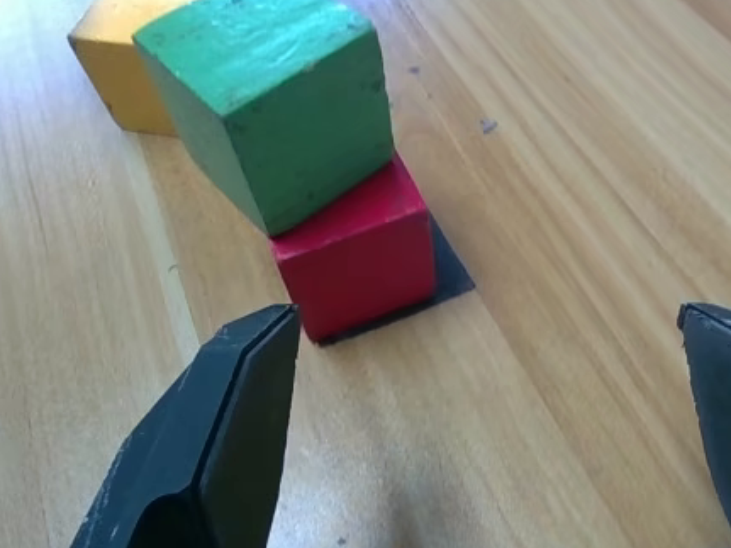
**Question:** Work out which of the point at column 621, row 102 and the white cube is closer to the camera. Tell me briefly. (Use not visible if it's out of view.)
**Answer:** not visible

**Question:** Give a pixel on a bright red cube, and its distance along the optical axis in mm. (Use not visible if it's out of view.)
**Answer:** column 357, row 257, 169 millimeters

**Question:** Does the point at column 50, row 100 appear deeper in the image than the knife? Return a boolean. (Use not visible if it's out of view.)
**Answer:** not visible

**Question:** What is the depth value of the point at column 219, row 168? Tell me briefly.
**Answer:** Roughly 162 millimeters.

